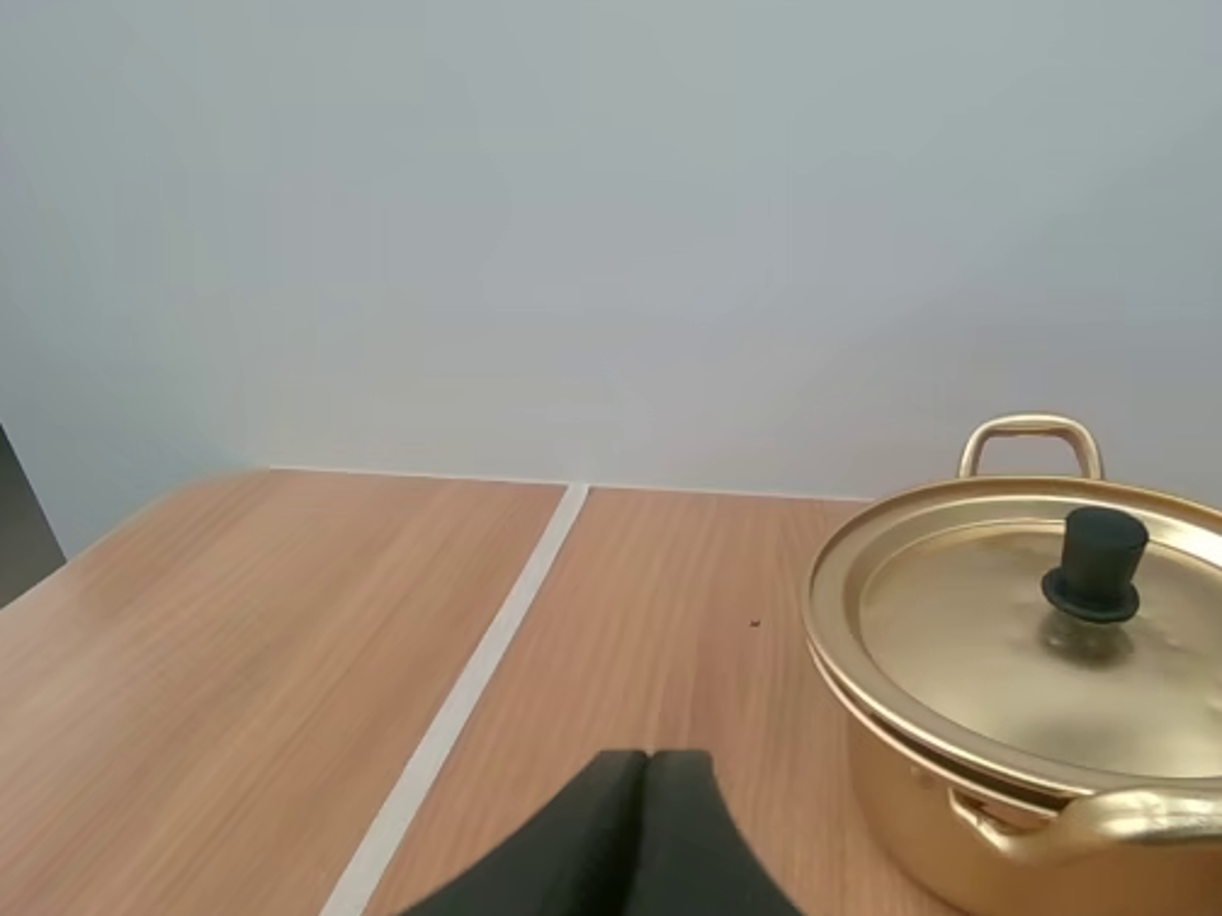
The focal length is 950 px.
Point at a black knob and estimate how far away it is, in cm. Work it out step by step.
Pixel: (1089, 586)
Endpoints: (1087, 619), (1102, 509)
Apparent span = √((1102 − 1087)² + (619 − 509)²) = 111 px
Real span ≈ 3.2 cm
Depth = focal length × real span / apparent span = 950 × 3.2 / 111 = 27.4 cm
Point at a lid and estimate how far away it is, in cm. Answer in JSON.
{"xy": [1150, 640], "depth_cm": 26.1}
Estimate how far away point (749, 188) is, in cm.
42.3
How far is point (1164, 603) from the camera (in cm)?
28.2
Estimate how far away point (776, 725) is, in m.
0.343
